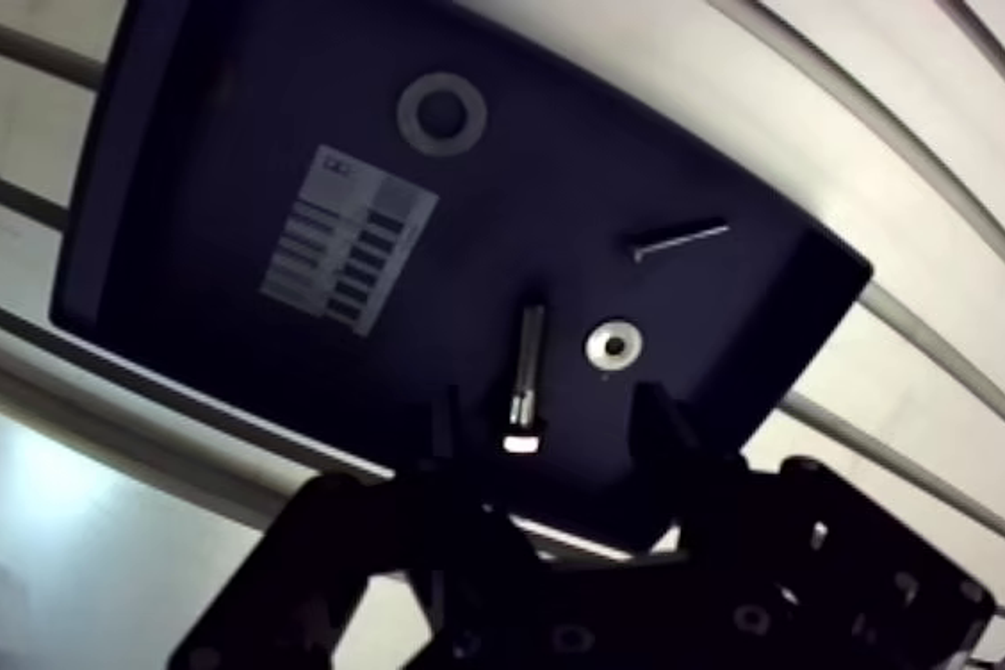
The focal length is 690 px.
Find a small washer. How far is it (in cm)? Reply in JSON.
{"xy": [615, 344], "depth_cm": 20.7}
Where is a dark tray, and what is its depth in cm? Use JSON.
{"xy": [211, 159], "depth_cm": 18.1}
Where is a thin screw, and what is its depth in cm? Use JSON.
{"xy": [678, 241], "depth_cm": 18.6}
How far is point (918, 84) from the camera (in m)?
0.164
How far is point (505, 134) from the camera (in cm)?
17.7
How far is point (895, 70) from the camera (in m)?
0.163
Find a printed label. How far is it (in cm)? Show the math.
Pixel: (350, 237)
Endpoints: (289, 217), (402, 266)
Apparent span = √((402 - 289)² + (266 - 217)²) = 123 px
Real span ≈ 3.5 cm
Distance = focal length · real span / apparent span = 690 · 3.5 / 123 = 19.6 cm
